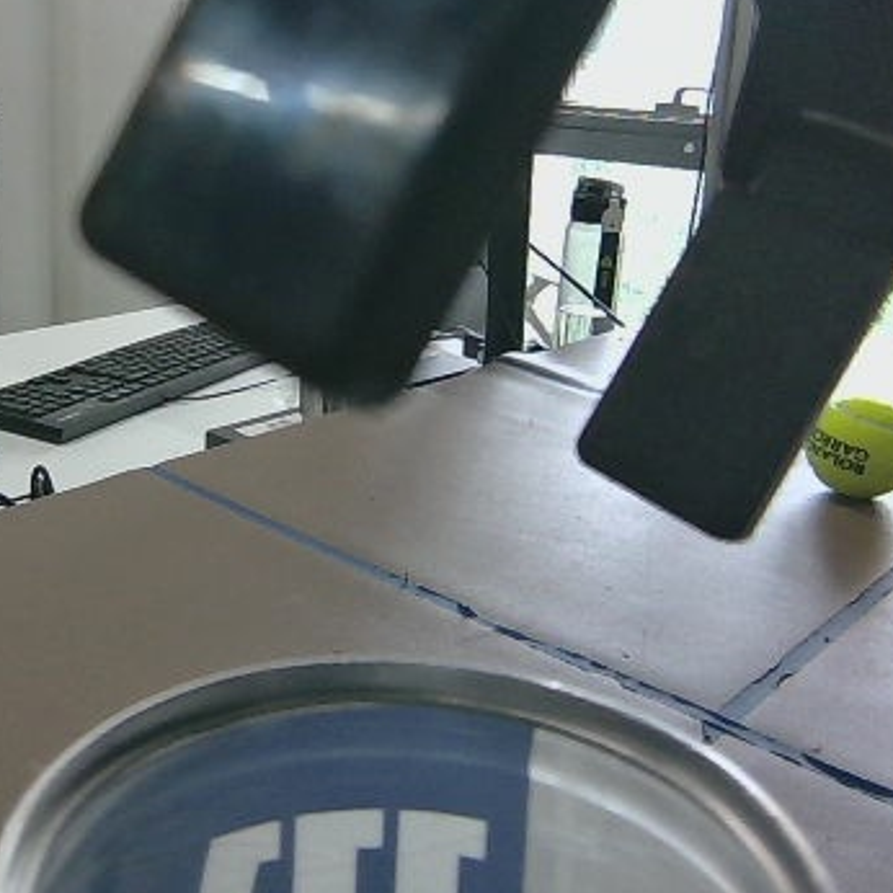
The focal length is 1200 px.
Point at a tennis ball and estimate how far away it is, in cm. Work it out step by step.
Location: (865, 442)
Edges: (862, 398), (862, 496)
Size in pixels = 496 − 398 = 98 px
Actual size ≈ 6.3 cm
Depth = focal length × actual size / size in pixels = 1200 × 6.3 / 98 = 77.1 cm
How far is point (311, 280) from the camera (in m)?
0.14
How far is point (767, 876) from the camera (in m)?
0.42
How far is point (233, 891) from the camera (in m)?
0.41
